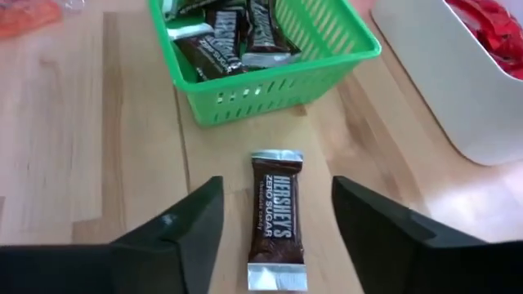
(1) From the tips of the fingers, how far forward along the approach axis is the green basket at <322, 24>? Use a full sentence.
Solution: Along where the gripper points, the separation between its tips and the green basket at <322, 24> is 98 mm.
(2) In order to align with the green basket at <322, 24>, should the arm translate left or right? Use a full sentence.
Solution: Measured against the claw, the green basket at <322, 24> lies right.
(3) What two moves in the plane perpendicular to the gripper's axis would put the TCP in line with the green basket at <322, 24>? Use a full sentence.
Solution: The in-plane displacement from the gripper axis to the green basket at <322, 24> amounts to 31 mm to the right and 70 mm up.
